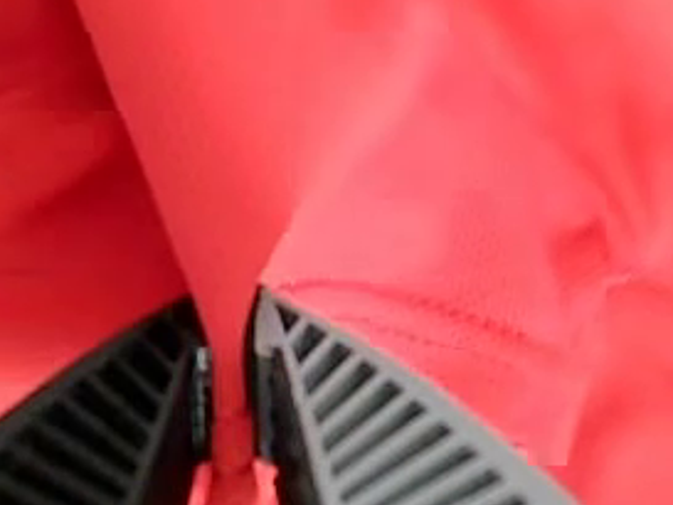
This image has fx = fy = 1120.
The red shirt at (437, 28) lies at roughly 172 mm from the camera.
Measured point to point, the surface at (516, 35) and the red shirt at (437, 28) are 14 mm apart.
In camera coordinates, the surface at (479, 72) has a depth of 177 mm.
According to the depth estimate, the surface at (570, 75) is 180 mm from the camera.
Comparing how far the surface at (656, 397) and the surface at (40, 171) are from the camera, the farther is the surface at (656, 397).
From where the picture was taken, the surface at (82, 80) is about 166 mm away.
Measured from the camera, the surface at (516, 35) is 177 mm away.
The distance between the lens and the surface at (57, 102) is 166 mm.
